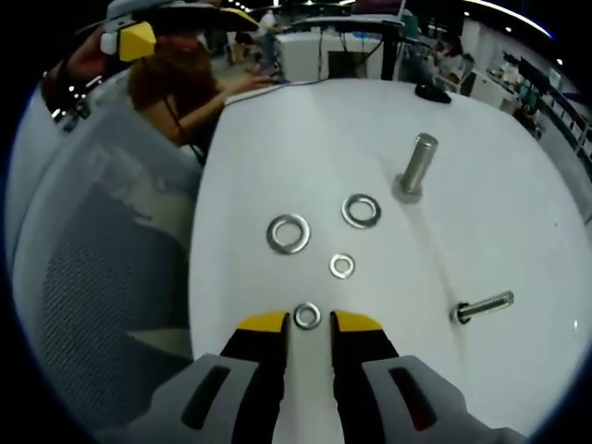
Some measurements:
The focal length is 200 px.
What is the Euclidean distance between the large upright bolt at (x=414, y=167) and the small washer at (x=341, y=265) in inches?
4.0 in
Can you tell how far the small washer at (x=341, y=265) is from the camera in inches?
5.7 in
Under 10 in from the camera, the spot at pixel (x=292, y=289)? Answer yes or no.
yes
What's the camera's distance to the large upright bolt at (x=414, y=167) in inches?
5.5 in
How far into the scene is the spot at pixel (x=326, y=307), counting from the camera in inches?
5.1 in
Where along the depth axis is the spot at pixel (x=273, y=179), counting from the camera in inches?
7.8 in
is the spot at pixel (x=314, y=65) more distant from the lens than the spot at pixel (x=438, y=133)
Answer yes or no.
yes
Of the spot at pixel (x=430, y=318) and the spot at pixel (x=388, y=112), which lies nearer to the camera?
the spot at pixel (x=430, y=318)
